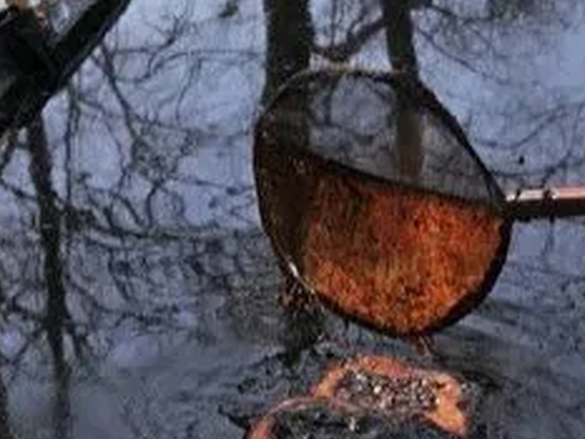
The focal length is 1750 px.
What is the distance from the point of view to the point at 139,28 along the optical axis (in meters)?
7.67

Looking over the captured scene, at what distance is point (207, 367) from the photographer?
17.3ft

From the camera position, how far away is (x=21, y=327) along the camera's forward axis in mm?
5506

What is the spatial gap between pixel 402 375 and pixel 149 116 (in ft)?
6.96

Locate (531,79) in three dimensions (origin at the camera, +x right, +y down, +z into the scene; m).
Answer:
(0.98, -0.58, 7.20)

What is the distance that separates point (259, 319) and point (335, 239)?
27.2 inches

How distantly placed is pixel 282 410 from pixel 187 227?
122 cm

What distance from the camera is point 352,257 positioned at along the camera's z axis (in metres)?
4.86

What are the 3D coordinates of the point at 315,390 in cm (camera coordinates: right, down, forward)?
(7, 50, 511)

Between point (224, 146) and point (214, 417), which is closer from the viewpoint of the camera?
point (214, 417)

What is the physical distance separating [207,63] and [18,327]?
215 centimetres

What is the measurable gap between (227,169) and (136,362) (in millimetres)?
1336

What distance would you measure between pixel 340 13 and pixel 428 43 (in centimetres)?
46

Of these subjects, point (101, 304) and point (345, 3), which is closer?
point (101, 304)

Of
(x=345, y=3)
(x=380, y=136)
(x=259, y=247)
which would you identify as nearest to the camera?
(x=380, y=136)

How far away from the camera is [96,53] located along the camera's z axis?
7443 millimetres

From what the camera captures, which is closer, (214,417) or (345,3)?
(214,417)

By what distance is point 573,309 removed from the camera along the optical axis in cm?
556

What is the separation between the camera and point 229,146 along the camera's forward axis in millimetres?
6657

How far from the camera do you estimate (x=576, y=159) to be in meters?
6.59

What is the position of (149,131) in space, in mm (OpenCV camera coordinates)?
(-554, -340, 6753)

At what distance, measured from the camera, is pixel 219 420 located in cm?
500

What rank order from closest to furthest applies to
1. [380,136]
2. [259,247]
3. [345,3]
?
[380,136] < [259,247] < [345,3]
